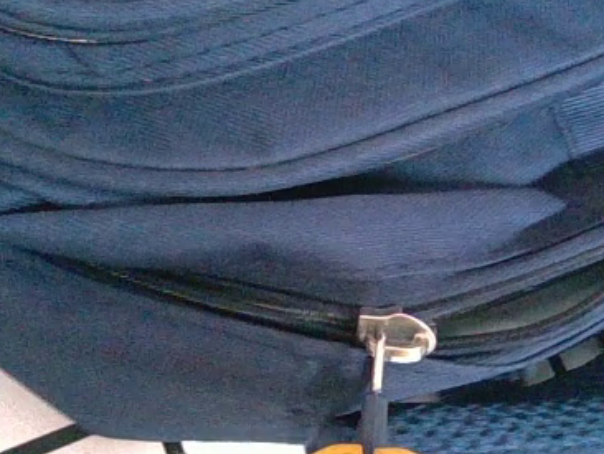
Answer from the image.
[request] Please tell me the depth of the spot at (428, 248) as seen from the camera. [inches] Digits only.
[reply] 4.9
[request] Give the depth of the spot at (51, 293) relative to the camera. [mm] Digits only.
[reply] 125
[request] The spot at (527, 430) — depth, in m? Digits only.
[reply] 0.126
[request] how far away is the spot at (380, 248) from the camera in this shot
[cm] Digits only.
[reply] 12.1
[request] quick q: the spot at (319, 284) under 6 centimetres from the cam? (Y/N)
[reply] N
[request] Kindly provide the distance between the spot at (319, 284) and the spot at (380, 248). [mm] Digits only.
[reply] 13
